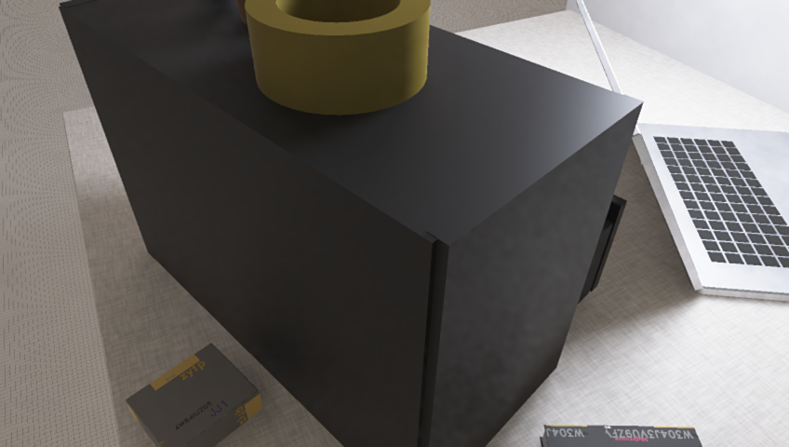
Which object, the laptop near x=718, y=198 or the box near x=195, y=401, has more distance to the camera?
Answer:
laptop
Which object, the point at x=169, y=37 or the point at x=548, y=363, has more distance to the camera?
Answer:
point at x=548, y=363
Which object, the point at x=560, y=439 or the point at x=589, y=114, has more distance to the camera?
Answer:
point at x=560, y=439
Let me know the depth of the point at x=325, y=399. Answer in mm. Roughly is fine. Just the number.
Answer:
446
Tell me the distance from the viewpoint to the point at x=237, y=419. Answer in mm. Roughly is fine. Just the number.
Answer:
472
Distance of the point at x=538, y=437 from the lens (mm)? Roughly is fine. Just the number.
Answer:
476
